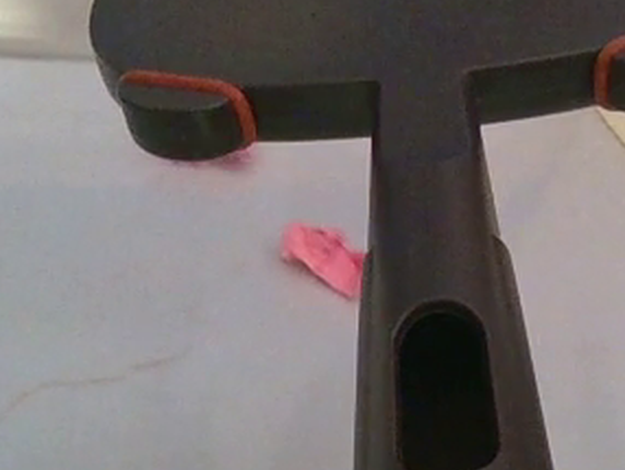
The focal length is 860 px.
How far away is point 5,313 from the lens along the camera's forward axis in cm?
40.9

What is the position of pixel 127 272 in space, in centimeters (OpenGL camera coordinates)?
(-8.9, -1.9, -44.6)

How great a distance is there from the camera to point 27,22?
0.620 m

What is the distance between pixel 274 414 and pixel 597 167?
373 mm

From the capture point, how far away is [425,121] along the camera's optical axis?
152 mm

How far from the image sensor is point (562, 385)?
0.432 metres

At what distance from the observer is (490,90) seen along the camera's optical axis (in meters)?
0.168

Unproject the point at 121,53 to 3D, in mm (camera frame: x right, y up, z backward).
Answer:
(-39, 38, -191)

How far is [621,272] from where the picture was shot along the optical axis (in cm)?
53.0

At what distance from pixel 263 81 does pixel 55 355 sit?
255 millimetres

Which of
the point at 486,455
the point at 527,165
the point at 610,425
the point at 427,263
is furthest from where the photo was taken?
the point at 527,165

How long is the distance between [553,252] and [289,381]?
217mm

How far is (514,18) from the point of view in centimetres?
17.6

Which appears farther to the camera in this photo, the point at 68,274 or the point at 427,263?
the point at 68,274

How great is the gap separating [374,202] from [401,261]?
0.020m

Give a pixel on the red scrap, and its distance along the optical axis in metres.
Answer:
(324, 256), 0.462 metres

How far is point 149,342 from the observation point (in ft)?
1.345
